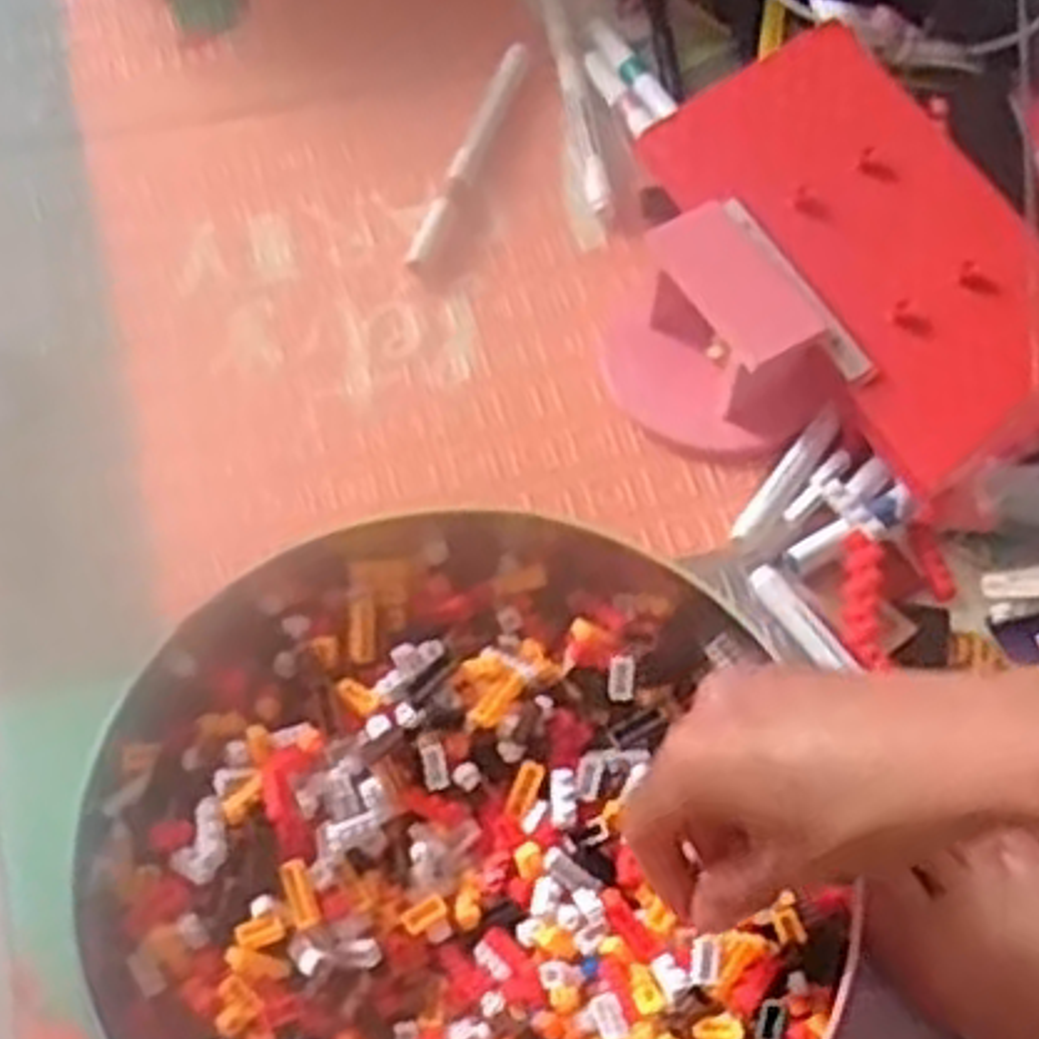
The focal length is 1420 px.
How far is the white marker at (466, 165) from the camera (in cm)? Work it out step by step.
Edges: (533, 52), (420, 278)
Physical size parallel to the image plane: about 11.2 cm
Apparent size = sqrt((533 - 420)^2 + (278 - 52)^2) = 253 px
Depth = focal length * physical size / apparent size = 1420 * 11.2 / 253 = 62.9 cm
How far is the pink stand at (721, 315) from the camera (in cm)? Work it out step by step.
Edges: (646, 235), (806, 426)
Physical size parallel to the image plane: about 10.0 cm
Apparent size = sqrt((806 - 646)^2 + (426 - 235)^2) = 249 px
Depth = focal length * physical size / apparent size = 1420 * 10.0 / 249 = 57.0 cm
